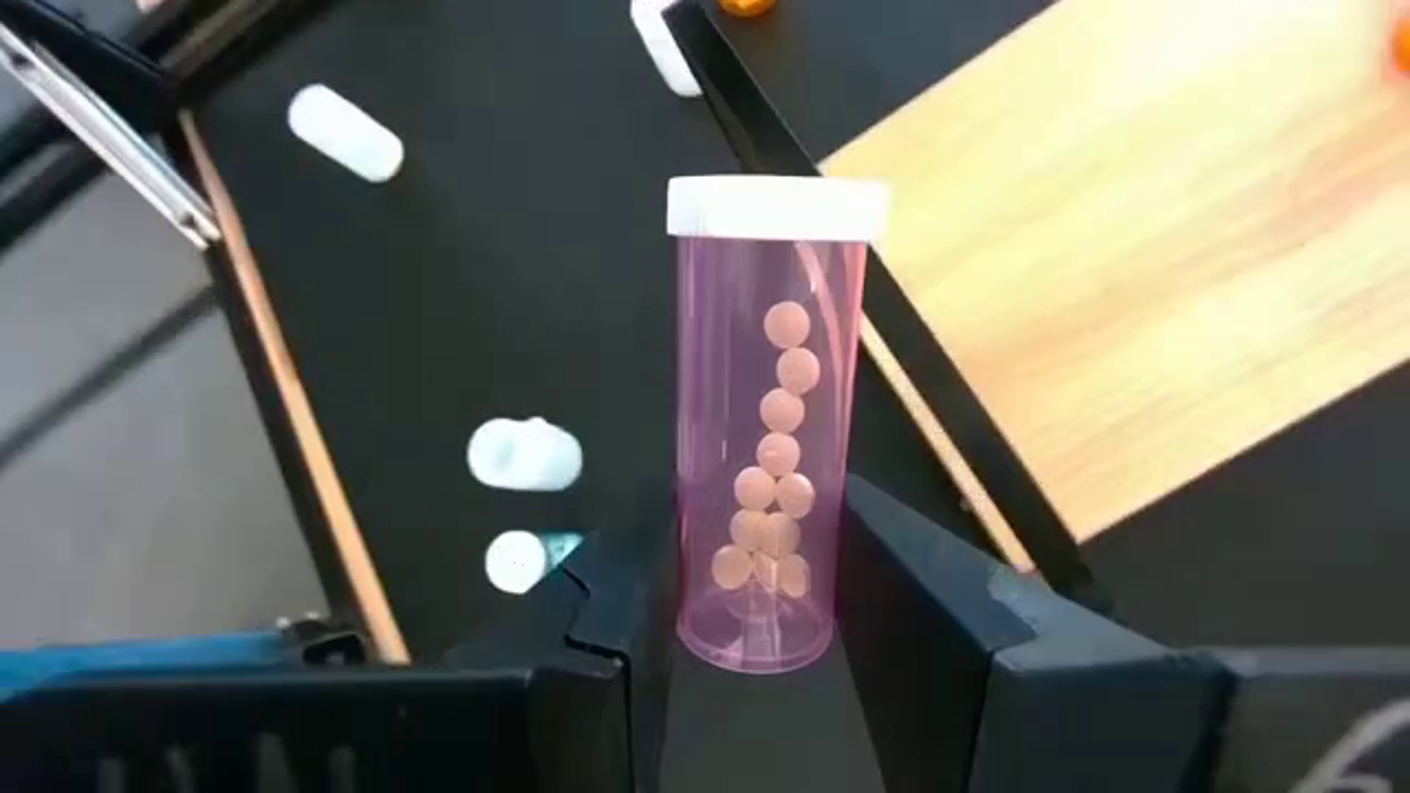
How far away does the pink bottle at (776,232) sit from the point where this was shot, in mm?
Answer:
Depth: 84 millimeters.
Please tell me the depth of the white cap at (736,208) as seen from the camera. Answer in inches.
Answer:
Estimated at 3.3 inches.
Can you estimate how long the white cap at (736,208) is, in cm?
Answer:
close to 2.6 centimeters
